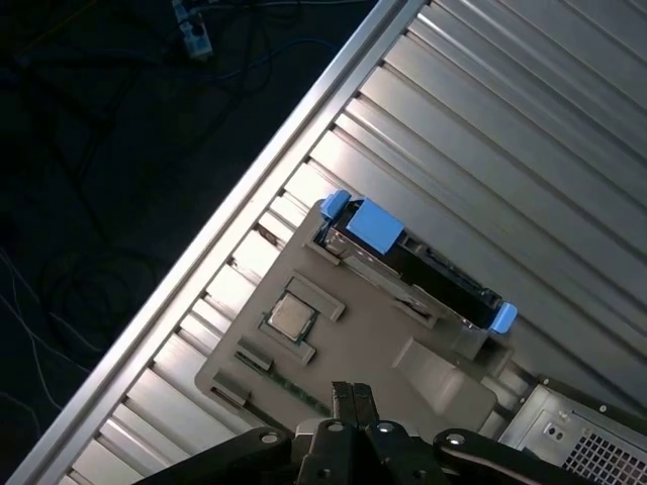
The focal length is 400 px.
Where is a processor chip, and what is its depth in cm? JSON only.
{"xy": [290, 317], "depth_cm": 35.3}
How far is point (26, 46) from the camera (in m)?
1.168
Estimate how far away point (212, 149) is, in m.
1.177
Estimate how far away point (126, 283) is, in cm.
115.7
